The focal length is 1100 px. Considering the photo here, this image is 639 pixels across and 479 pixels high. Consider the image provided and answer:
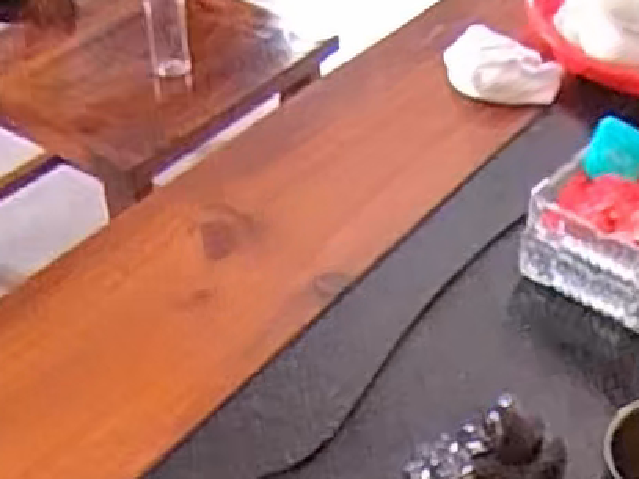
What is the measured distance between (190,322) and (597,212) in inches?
11.80

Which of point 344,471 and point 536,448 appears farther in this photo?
point 344,471

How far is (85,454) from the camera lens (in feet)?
2.253

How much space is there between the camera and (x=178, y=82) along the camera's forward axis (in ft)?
5.641

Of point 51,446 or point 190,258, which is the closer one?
point 51,446

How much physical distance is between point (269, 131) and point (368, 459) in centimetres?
35.7

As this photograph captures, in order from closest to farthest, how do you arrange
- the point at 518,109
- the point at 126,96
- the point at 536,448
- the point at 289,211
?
1. the point at 536,448
2. the point at 289,211
3. the point at 518,109
4. the point at 126,96

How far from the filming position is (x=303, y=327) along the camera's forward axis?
2.490ft

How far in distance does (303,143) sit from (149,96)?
0.865 meters

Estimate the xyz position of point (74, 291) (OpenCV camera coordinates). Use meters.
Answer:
(-0.178, 0.038, 0.803)

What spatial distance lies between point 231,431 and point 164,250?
188 mm

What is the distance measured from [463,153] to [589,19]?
0.253 meters

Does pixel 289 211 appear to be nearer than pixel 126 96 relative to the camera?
Yes

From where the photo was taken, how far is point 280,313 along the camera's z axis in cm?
77.0

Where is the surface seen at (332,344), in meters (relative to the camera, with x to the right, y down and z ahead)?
(0.009, 0.071, 0.738)

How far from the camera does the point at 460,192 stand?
0.884 meters

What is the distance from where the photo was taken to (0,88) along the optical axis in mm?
1563

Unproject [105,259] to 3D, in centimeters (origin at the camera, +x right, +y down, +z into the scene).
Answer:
(-16.0, 1.5, 82.7)

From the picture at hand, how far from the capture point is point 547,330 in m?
0.796

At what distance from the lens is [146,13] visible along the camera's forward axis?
1.693 meters

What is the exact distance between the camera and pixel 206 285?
2.629 feet

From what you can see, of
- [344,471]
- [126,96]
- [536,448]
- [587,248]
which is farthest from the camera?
[126,96]

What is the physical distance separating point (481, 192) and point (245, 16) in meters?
0.980
